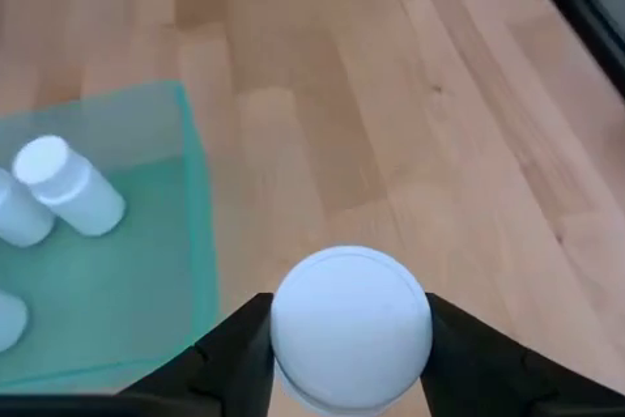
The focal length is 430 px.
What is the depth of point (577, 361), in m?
0.24
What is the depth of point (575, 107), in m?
0.31
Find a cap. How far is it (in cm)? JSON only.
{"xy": [351, 311], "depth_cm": 9.3}
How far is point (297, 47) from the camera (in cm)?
37.2
